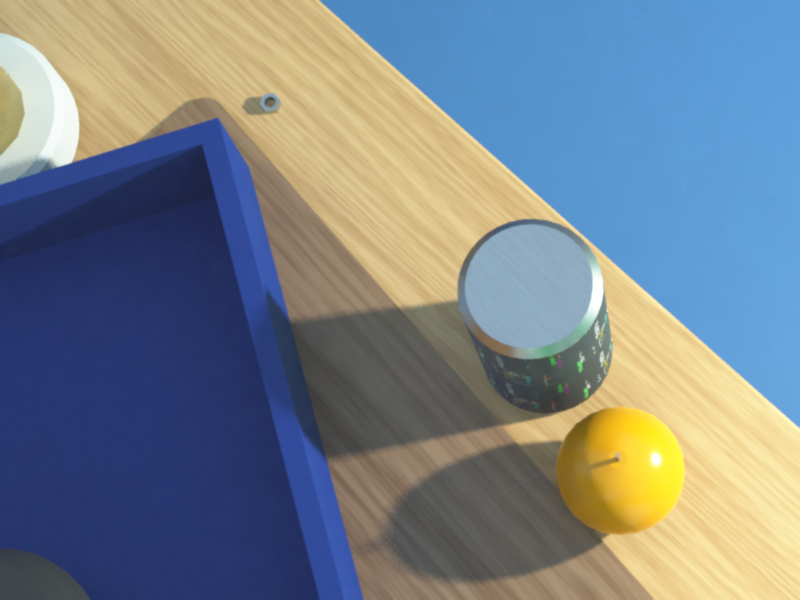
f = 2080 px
What is the distance between the camera and the can at (537, 314) in m? Just the number.
0.931

From the camera, how far is pixel (18, 213) in m? Just the number.
1.045

Is it pixel (4, 53) or pixel (620, 254) that's farther from the camera?
pixel (620, 254)

How far is the nut at (274, 107) from where the picture was taken in m? Just the number.
1.102

Check: pixel (175, 511) nearer than 0.5 m to camera? Reply YES or NO.
NO

Camera-to-pixel (118, 93) range in m? Just the number.
1.122

